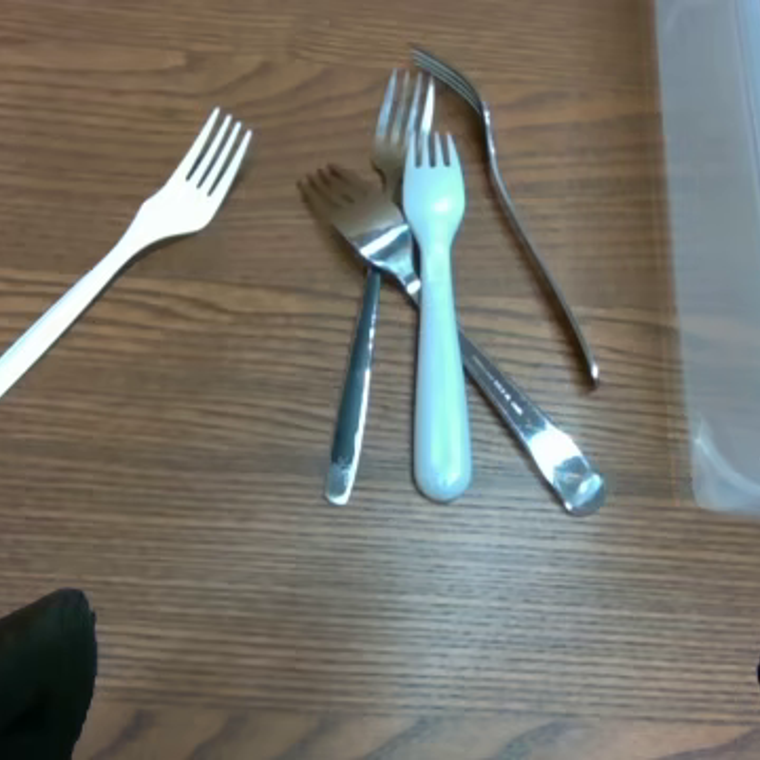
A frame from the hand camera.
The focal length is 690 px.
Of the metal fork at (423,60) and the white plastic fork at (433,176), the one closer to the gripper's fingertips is the white plastic fork.
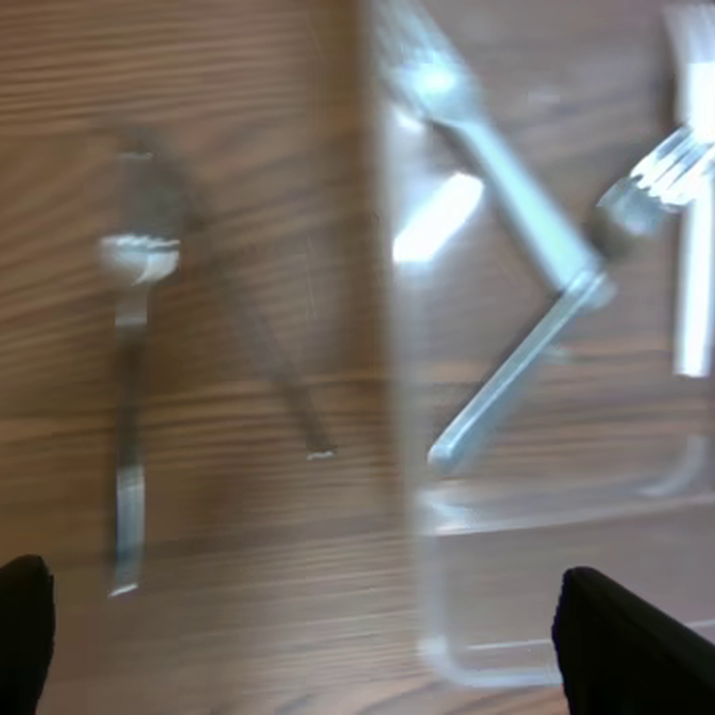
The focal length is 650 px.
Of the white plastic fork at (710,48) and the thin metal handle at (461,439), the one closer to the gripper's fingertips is the thin metal handle.
